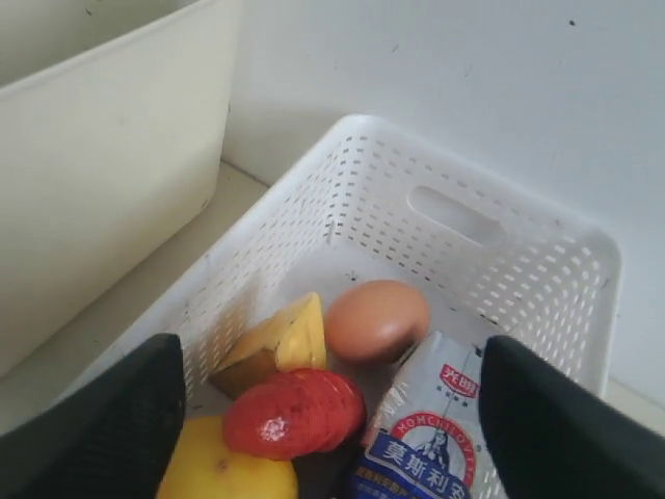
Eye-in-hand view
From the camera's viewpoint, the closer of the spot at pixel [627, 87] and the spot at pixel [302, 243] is the spot at pixel [627, 87].
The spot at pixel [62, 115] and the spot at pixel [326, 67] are 14 cm apart.
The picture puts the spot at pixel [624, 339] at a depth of 27 cm.
